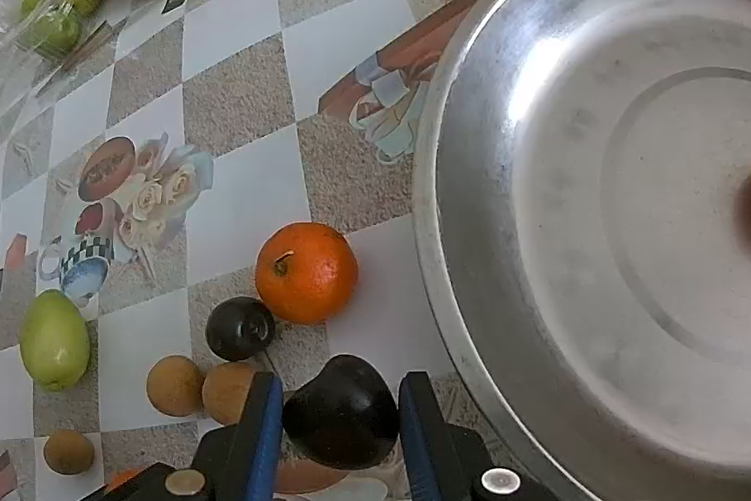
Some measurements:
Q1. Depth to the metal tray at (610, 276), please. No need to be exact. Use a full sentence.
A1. Looking through the camera, the metal tray at (610, 276) is about 6 in away.

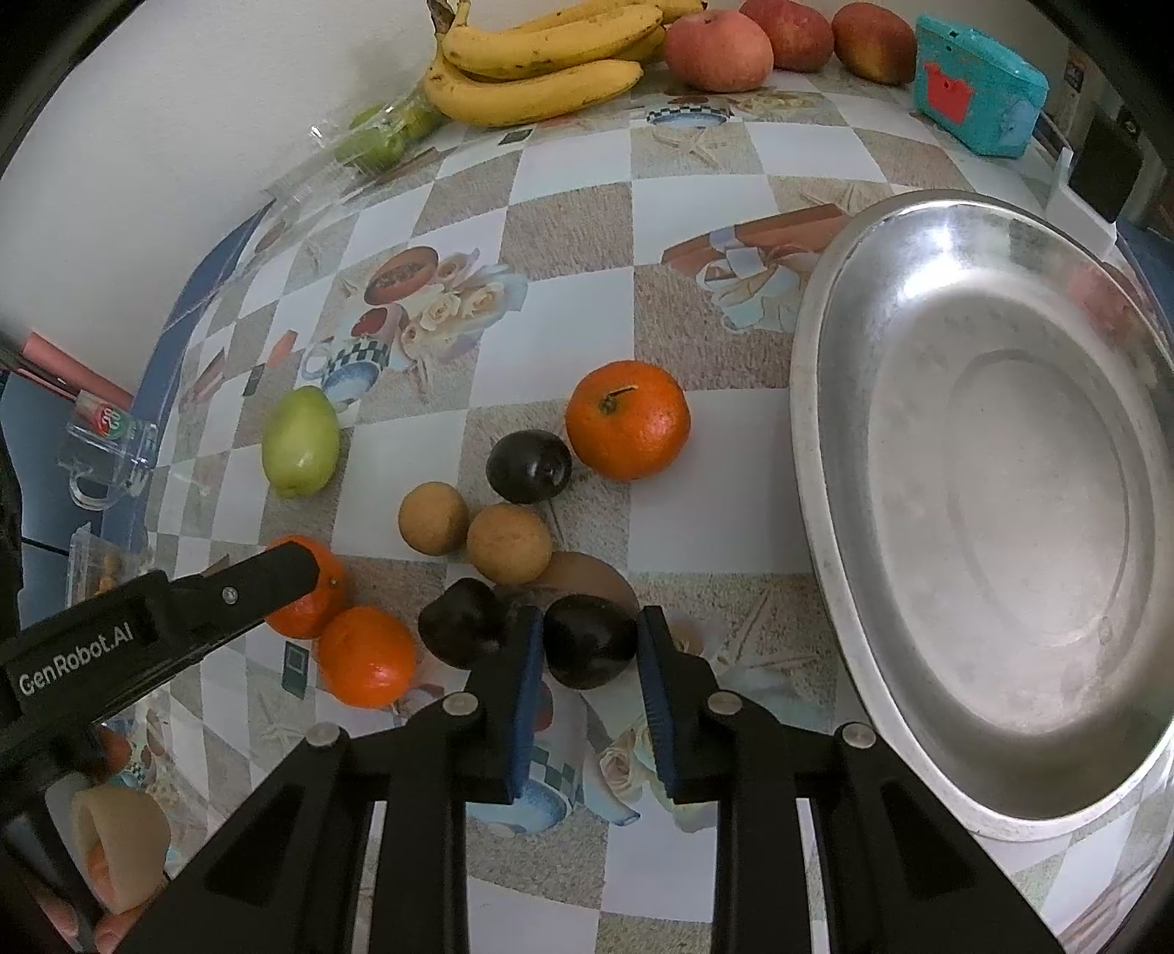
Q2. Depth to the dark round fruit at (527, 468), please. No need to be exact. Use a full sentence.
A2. Looking through the camera, the dark round fruit at (527, 468) is about 5 in away.

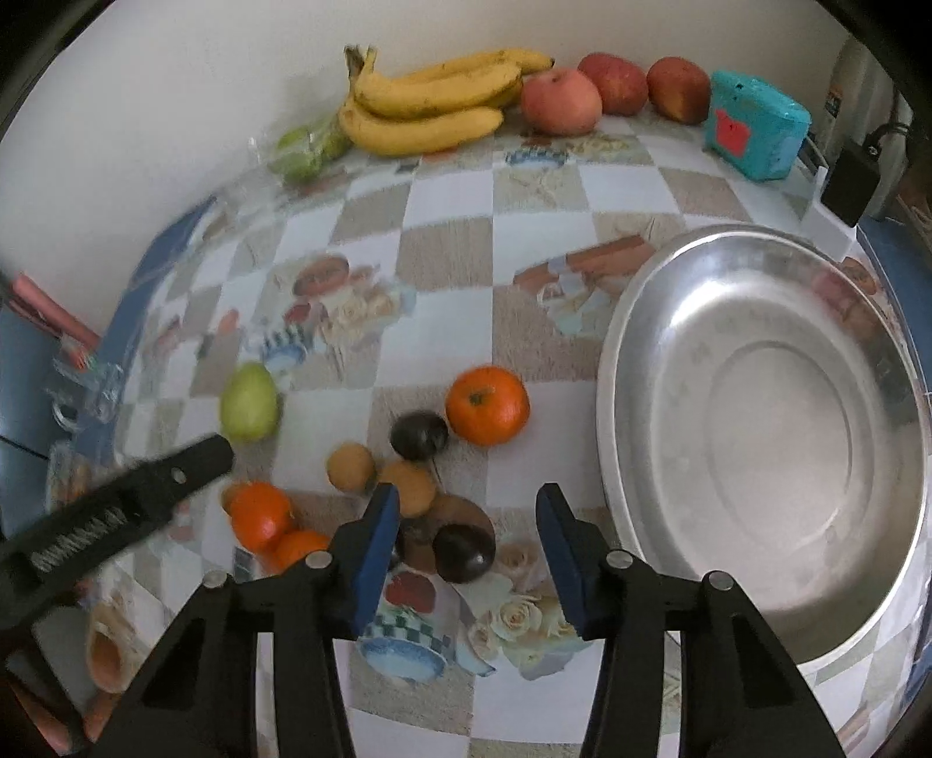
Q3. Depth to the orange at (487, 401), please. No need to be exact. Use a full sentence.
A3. Looking through the camera, the orange at (487, 401) is about 6 in away.

